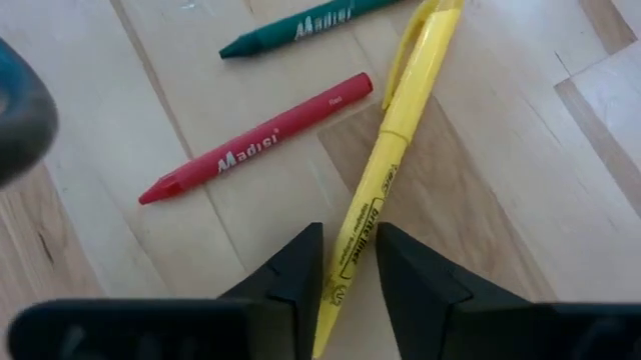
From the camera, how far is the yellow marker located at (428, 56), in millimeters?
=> Approximately 96 millimeters.
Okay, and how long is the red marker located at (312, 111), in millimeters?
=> About 74 millimeters.
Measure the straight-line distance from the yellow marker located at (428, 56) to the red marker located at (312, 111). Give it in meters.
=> About 0.038 meters apart.
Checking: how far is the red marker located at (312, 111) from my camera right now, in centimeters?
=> 9.5 centimeters or so.
